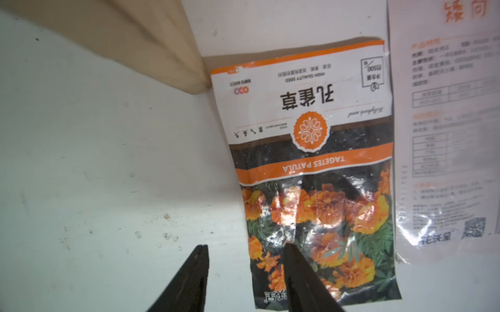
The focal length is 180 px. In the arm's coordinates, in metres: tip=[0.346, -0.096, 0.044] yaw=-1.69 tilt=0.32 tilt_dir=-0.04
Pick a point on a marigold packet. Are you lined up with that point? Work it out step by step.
Marigold packet: pixel (304, 107)
Going straight down, the gripper lands at: (248, 222)
Error right in the picture ≈ 0.036 m
Error up in the picture ≈ 0.075 m
Picture right, in the arm's axes = (cos(yaw), sin(yaw)) = (cos(-1.69), sin(-1.69)) = (-0.119, -0.993)
Picture up, in the arm's axes = (-sin(yaw), cos(yaw)) = (0.993, -0.119)
Move = error right * picture right + error up * picture up = 0.036 * (-0.119, -0.993) + 0.075 * (0.993, -0.119) = (0.070, -0.045) m
New position = tip + move = (0.346, -0.096) + (0.070, -0.045) = (0.416, -0.141) m
Distance to move = sqrt(0.070^2 + (-0.045)^2) = 0.083 m
Lined up (within 0.02 m)? 0.083 >= 0.02, so no
